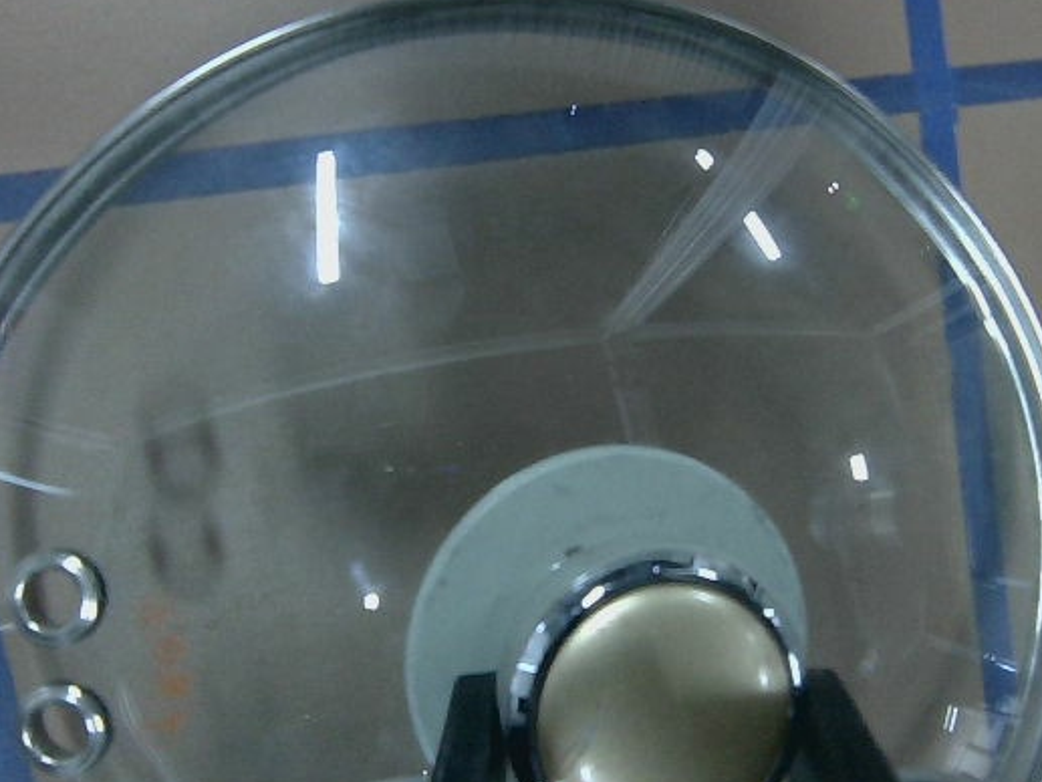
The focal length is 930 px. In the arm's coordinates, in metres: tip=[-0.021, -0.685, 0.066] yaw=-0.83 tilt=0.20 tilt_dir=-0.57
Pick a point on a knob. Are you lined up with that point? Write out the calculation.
Knob: at (658, 704)
Where the gripper would land: (642, 728)
Error right in the image: about -0.006 m
Error up in the image: about 0.015 m
Image right, in the arm's axes = (cos(yaw), sin(yaw)) = (cos(-0.83), sin(-0.83)) = (0.675, -0.738)
Image up, in the arm's axes = (-sin(yaw), cos(yaw)) = (0.738, 0.675)
Move = error right * image right + error up * image up = -0.006 * (0.675, -0.738) + 0.015 * (0.738, 0.675) = (0.007, 0.015) m
Goal = tip + move = (-0.021, -0.685) + (0.007, 0.015) = (-0.014, -0.670) m
Length of the move = sqrt(0.007^2 + 0.015^2) = 0.017 m
Lined up (within 0.02 m)? 0.017 < 0.02, so yes
